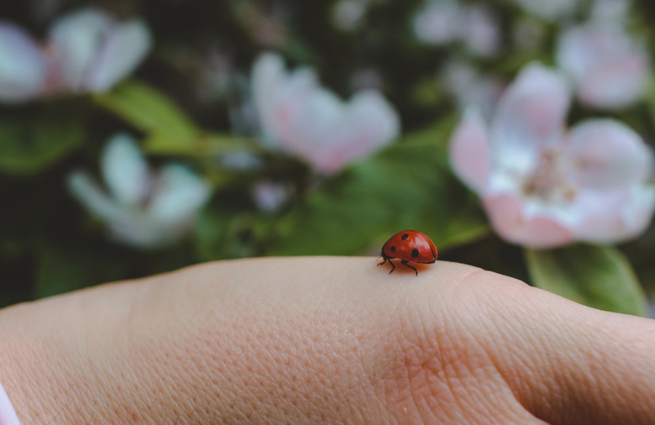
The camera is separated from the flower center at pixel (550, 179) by 17.0 centimeters.
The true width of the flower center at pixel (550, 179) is 1.0 centimeters.
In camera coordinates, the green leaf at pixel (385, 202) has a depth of 16.1 centimeters.
